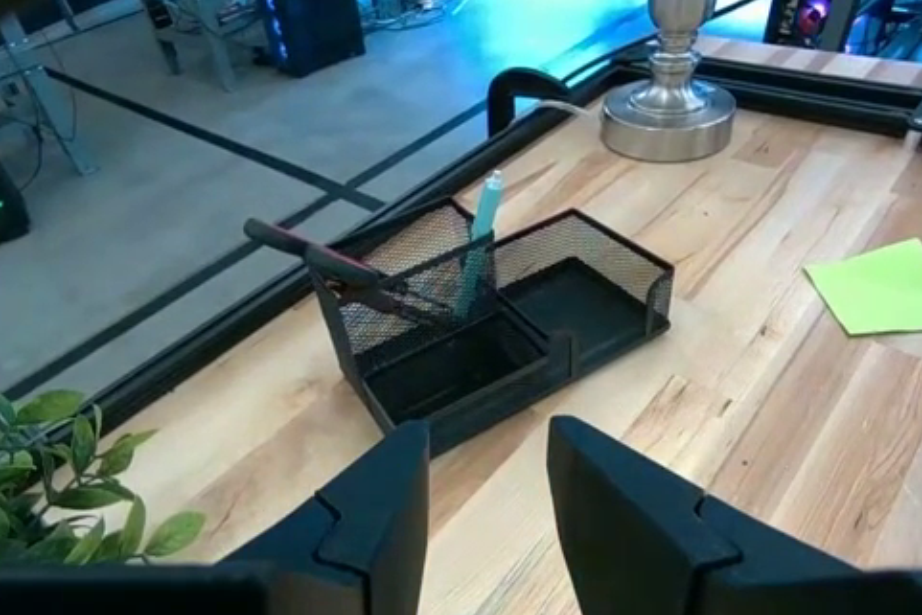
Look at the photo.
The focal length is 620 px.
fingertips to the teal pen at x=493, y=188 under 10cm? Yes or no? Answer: No
